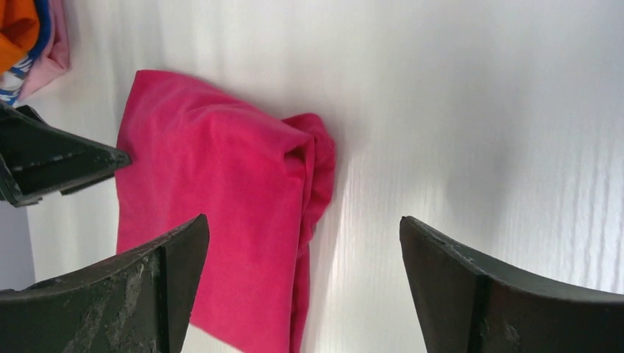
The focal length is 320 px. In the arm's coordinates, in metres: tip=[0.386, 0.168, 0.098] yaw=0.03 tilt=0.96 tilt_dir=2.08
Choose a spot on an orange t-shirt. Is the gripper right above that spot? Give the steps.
Orange t-shirt: pixel (16, 20)
Spot straight below the gripper: (370, 203)
Offset right in the image ≈ -0.405 m
Offset up in the image ≈ 0.188 m
Image right, in the arm's axes = (cos(yaw), sin(yaw)) = (cos(0.03), sin(0.03)) = (1.000, 0.030)
Image up, in the arm's axes = (-sin(yaw), cos(yaw)) = (-0.030, 1.000)
Move = offset right × image right + offset up × image up = -0.405 × (1.000, 0.030) + 0.188 × (-0.030, 1.000) = (-0.411, 0.176) m
Goal = tip + move = (0.386, 0.168) + (-0.411, 0.176) = (-0.025, 0.344) m
Distance to move = √((-0.411)² + 0.176²) = 0.447 m
Lined up (within 0.02 m)? 0.447 ≥ 0.02, so no
